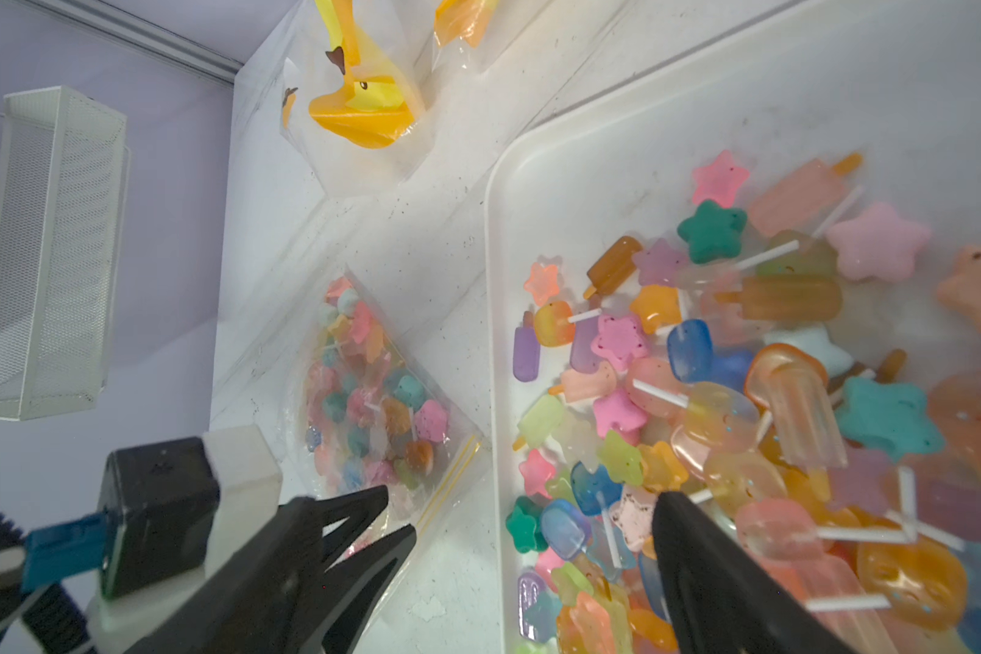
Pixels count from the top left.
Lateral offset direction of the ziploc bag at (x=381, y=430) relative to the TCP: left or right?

left

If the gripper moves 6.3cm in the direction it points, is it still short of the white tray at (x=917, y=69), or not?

yes

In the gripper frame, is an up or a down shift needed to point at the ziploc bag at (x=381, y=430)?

down

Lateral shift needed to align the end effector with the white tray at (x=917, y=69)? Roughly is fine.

0.14m right

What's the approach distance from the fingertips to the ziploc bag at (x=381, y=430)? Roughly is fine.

0.15m

